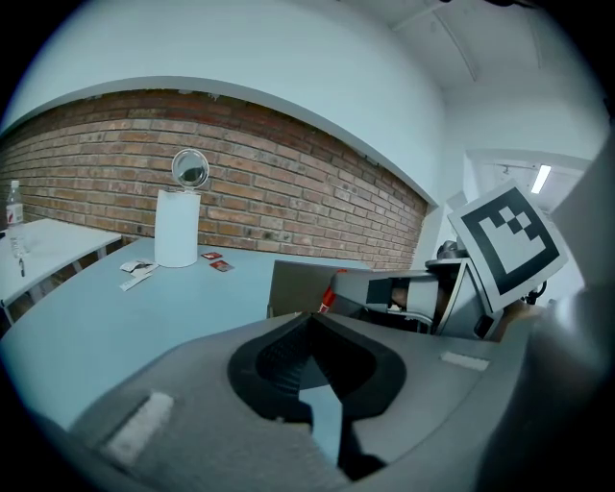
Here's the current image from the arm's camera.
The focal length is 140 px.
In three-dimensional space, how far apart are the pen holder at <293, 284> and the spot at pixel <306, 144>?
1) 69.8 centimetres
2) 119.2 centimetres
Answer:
1) 69.8 centimetres
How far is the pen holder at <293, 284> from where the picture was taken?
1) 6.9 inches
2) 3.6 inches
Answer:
1) 6.9 inches
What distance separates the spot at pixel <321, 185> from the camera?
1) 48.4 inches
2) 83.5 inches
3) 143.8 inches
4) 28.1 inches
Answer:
4) 28.1 inches
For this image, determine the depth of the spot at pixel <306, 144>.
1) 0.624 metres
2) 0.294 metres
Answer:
1) 0.624 metres
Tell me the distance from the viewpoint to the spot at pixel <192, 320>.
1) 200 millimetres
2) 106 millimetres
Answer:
1) 200 millimetres
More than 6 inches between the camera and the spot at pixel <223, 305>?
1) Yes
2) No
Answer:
1) Yes
